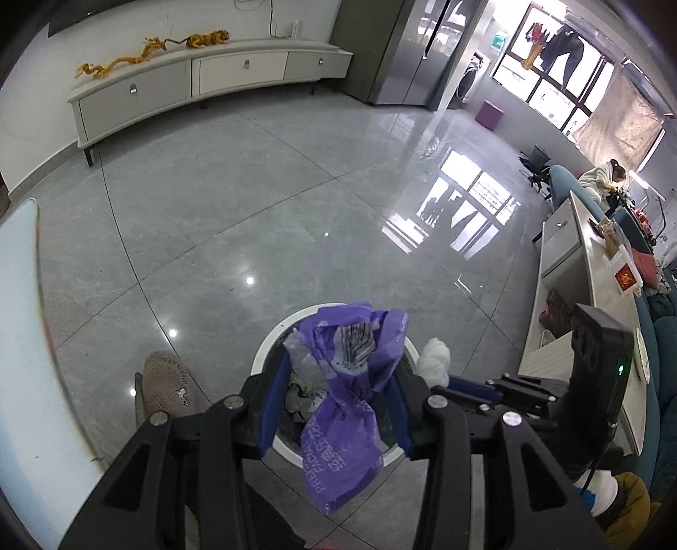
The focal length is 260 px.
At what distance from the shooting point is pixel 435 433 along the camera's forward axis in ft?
0.215

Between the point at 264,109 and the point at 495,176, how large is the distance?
1.710 meters

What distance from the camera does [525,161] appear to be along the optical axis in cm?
225.8

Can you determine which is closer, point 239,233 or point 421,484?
point 421,484

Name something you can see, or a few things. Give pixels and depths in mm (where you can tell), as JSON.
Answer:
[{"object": "crumpled purple plastic wrapper", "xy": [346, 389], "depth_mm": 104}, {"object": "long white TV cabinet", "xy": [190, 81]}, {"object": "counter", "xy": [592, 270]}, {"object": "beige slipper", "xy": [165, 385], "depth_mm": 408}, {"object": "round white-rimmed trash bin", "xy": [271, 338], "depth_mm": 335}, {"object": "tissue", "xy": [433, 357]}]

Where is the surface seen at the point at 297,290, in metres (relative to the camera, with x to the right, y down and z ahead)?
(-0.099, 0.012, 0.689)

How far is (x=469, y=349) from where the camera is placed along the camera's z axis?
0.725 m

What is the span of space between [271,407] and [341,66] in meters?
2.122

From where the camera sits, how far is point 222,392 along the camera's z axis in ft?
1.659

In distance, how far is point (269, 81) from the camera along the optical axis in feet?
3.894

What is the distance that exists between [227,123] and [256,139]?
266 millimetres

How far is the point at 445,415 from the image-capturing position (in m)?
0.067

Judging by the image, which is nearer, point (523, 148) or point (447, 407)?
point (447, 407)

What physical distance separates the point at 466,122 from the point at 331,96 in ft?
6.194

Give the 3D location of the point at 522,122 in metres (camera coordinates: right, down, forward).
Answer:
(2.560, -2.222, 2.288)

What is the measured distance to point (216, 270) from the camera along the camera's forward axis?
657 millimetres

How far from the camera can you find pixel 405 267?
2.715 ft
